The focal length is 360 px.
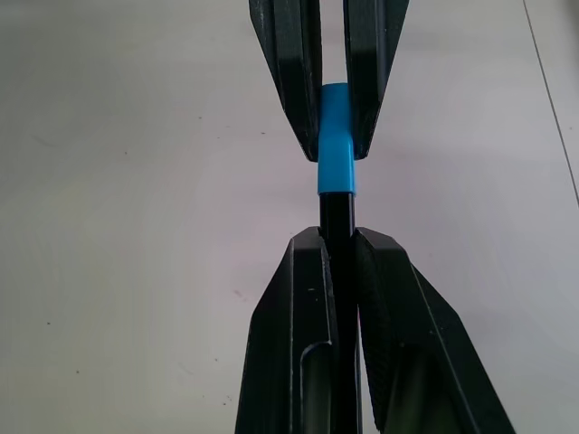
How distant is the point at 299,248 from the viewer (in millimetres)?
84

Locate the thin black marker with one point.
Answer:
[337,212]

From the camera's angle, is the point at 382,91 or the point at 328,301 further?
the point at 382,91

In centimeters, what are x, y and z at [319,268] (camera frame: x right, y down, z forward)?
(0.7, 1.1, 7.5)

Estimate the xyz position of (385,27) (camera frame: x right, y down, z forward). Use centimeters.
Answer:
(2.4, -4.6, 8.6)

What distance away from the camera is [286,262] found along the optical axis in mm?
81

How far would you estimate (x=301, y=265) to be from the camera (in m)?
0.077

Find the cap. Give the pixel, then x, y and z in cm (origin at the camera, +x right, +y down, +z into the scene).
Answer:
[336, 150], at (1.3, -1.7, 9.3)

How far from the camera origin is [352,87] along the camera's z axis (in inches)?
3.61

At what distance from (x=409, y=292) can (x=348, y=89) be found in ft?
0.182

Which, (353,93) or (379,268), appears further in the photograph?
(353,93)

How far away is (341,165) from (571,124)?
0.217 metres

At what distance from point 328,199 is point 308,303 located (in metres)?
0.034

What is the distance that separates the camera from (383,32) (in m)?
0.086

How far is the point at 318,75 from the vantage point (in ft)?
0.321

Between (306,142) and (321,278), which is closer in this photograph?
(321,278)

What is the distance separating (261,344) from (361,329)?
25mm

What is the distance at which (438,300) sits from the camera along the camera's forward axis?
0.066m

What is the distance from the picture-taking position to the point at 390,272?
7.0 cm
